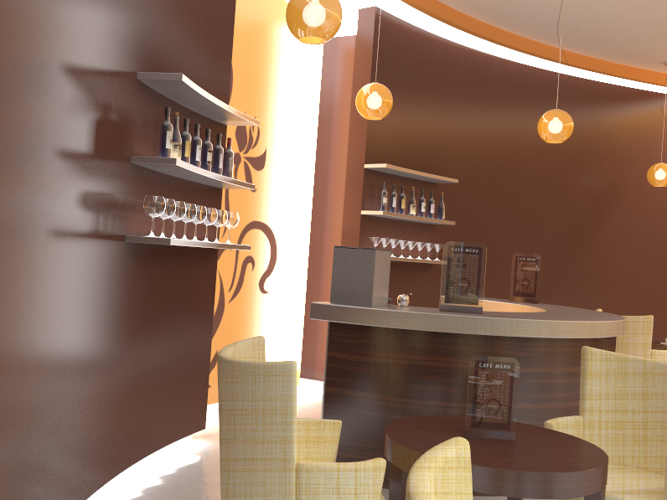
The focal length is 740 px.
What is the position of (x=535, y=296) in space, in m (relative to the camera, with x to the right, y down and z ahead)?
(1.69, 0.39, 6.29)

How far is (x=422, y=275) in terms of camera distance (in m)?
7.97

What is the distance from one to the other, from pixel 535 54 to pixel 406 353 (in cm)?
562

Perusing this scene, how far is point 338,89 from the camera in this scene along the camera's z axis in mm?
8194

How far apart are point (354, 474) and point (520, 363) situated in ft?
6.60

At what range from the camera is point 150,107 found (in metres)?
4.11

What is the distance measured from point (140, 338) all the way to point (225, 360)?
1.69 m

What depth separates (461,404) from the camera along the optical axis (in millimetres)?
4204

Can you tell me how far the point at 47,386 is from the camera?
2.94 m

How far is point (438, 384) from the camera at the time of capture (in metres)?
4.20

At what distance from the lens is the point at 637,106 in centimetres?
974

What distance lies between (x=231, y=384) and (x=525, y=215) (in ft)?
22.8

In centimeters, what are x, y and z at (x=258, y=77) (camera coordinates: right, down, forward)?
(-69, -159, 683)

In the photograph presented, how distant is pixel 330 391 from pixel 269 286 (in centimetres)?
296

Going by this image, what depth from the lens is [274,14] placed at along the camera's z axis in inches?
276

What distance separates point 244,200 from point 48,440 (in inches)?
156

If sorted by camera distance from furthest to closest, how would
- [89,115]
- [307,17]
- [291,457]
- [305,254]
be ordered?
[305,254] → [307,17] → [89,115] → [291,457]

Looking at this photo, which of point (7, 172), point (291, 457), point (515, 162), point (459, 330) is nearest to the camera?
point (7, 172)

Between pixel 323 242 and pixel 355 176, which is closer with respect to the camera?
pixel 355 176

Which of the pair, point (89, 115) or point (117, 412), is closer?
point (89, 115)

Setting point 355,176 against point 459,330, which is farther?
point 355,176

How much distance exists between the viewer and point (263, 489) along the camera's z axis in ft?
8.34

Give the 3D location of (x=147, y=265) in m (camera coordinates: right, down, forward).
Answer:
(-1.07, 0.09, 4.23)
